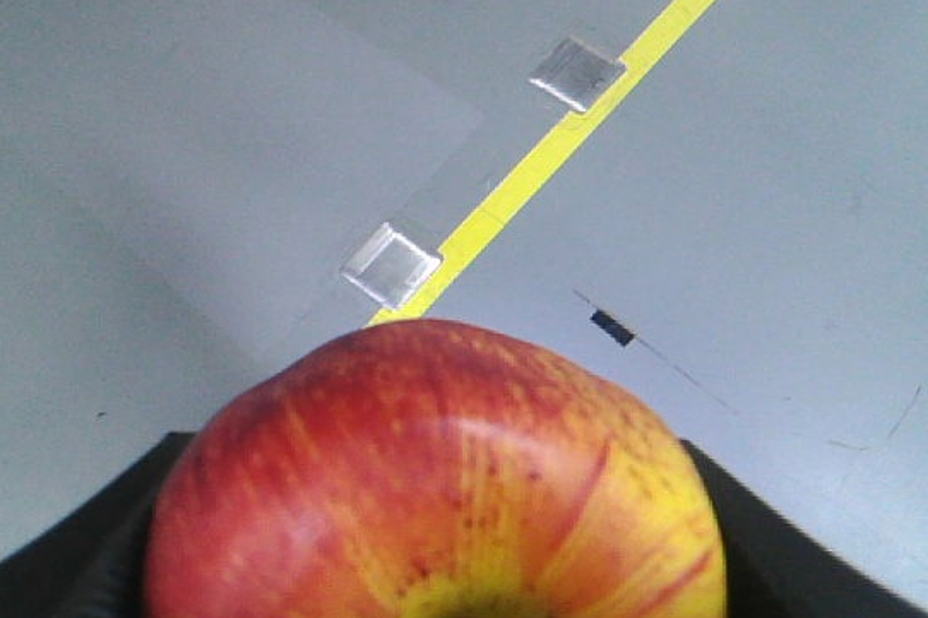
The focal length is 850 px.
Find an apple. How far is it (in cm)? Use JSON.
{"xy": [437, 526], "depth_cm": 8.6}
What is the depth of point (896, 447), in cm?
108.5
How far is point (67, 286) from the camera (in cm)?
136.9
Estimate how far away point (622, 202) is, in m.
1.297
